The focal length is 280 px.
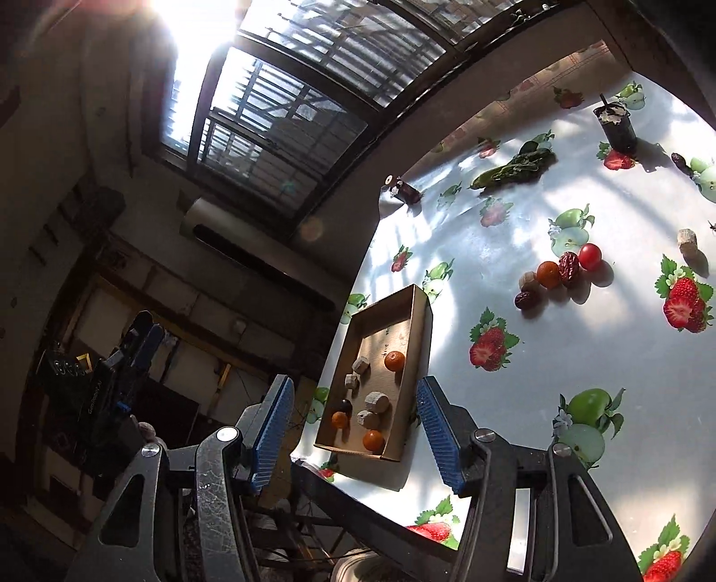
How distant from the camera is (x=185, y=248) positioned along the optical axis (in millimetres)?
1938

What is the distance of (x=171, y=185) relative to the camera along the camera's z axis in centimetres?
186.0

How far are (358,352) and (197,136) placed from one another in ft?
7.209

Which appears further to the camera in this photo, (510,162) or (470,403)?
(510,162)

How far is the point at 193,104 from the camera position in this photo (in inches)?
54.39

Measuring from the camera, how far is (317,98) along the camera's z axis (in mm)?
1267

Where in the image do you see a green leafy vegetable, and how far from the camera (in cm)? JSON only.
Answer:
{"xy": [515, 173], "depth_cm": 39.5}

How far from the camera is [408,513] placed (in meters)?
0.282

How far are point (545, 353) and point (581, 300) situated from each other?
7.7 centimetres

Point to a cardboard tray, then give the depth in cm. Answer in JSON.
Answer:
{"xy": [419, 331], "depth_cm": 44.9}

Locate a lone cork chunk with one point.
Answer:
[687,237]

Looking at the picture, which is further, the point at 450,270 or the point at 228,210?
the point at 228,210

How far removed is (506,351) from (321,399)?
17.13 inches

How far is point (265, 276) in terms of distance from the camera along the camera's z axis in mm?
2155

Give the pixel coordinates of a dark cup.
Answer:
[618,126]

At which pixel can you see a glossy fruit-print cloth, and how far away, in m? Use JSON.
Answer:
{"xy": [515, 224], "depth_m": 0.378}

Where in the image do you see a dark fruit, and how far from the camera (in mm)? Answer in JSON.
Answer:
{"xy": [343, 405], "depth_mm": 513}

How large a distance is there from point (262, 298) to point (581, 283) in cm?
221.8

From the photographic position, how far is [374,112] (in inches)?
49.88

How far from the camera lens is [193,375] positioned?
1.949 metres

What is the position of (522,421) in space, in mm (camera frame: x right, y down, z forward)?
(181, 120, 236)

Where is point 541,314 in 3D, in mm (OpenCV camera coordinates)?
(228, 6, 278)
